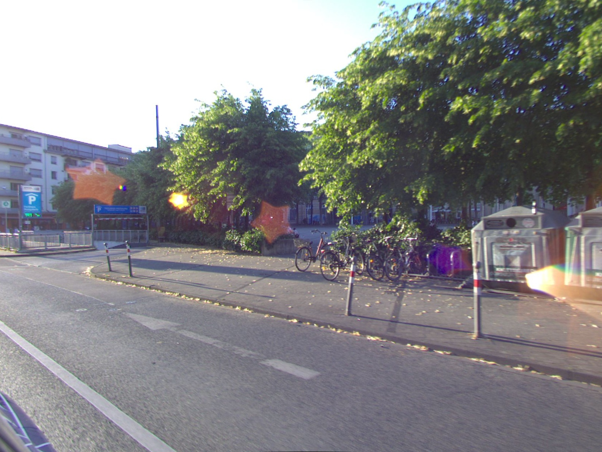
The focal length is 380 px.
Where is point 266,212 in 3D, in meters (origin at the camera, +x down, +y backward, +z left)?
(-0.57, -16.40, 1.52)

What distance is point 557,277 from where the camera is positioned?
6.34 metres

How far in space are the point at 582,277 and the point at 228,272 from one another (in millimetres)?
8814

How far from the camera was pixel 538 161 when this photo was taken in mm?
8624

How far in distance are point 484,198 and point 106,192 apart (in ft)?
135

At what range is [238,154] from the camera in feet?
56.3

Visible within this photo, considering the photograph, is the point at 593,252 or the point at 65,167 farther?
the point at 65,167

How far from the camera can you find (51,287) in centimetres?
986

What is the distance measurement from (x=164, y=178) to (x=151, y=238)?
1055 centimetres

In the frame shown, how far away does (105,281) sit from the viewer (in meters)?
11.0

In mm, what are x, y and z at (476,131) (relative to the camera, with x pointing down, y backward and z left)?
(-2046, -8238, -3892)

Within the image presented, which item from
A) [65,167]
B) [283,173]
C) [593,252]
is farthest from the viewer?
[65,167]

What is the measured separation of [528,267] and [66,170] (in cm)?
8457

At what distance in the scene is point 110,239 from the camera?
33266 mm

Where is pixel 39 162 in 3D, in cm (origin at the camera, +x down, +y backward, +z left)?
(-1130, -7008, 4795)

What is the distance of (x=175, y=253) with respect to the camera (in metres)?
18.9

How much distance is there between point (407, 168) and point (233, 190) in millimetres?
9727

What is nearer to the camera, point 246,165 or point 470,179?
point 470,179

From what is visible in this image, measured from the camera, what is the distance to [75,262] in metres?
17.2

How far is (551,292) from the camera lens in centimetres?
661

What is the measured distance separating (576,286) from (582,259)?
0.47 m

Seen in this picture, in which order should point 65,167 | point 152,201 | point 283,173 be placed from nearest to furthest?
point 283,173 < point 152,201 < point 65,167

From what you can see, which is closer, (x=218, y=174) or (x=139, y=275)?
(x=139, y=275)
